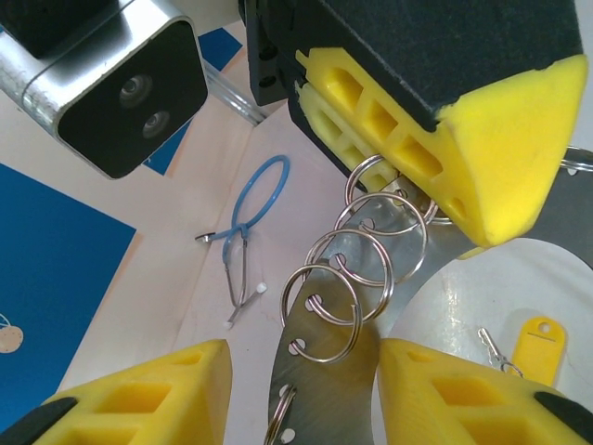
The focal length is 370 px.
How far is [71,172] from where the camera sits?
0.619 m

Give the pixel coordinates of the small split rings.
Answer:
(357, 279)

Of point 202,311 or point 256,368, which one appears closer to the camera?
point 256,368

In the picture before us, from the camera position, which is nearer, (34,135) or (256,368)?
(256,368)

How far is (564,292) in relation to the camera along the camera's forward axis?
0.684 ft

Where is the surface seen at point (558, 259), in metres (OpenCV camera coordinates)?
(0.159, 0.023, 0.219)

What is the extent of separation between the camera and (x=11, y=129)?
58.1 cm

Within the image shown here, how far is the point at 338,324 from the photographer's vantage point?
87mm

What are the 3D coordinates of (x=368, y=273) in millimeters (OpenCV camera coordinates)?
(17, 12, 88)

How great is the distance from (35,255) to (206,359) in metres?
0.608

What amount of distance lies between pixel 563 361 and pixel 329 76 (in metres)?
0.204

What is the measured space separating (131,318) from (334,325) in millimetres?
615

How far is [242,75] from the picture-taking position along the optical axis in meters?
0.828

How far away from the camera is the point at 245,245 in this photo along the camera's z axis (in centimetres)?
55.8

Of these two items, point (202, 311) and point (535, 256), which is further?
point (202, 311)

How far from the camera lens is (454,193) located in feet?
0.262

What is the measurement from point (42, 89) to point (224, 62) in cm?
82.0

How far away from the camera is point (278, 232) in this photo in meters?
0.513
